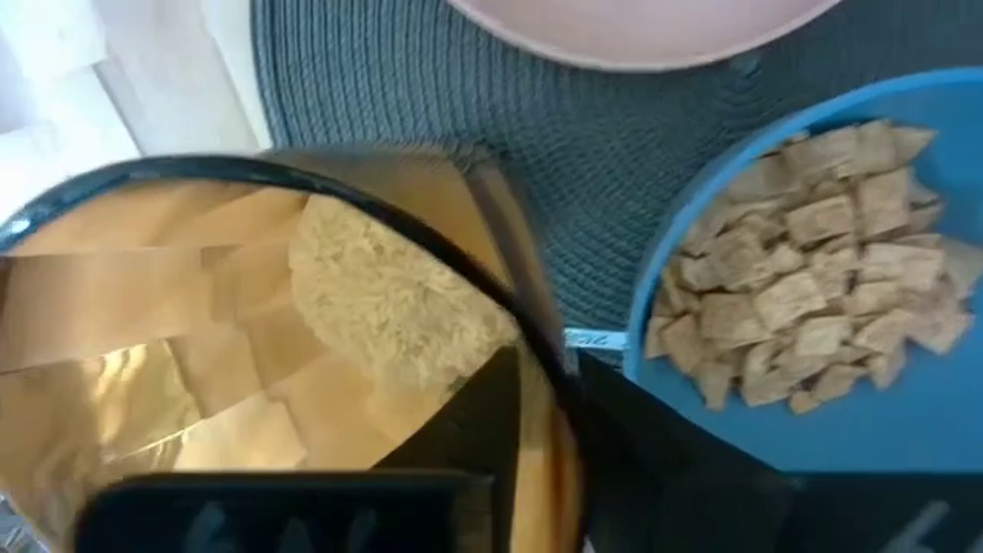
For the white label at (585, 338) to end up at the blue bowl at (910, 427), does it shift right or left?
Right
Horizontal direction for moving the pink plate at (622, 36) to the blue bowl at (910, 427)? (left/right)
Right
